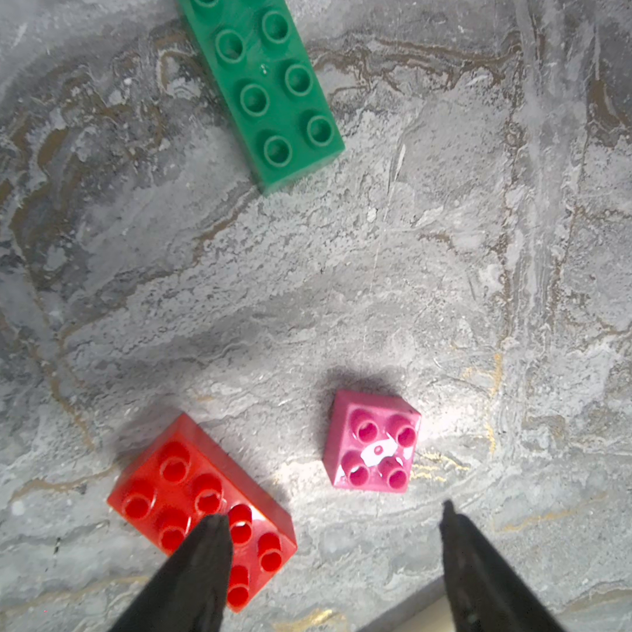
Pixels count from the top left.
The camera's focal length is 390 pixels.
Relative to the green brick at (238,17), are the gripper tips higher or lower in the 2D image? lower
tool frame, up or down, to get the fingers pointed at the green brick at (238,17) up
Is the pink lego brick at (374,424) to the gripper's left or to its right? right
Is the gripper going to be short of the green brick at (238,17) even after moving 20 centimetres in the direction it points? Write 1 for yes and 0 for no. 0
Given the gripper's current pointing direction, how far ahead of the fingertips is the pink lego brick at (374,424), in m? 0.053 metres
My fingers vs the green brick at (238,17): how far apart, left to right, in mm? 32 millimetres to the left
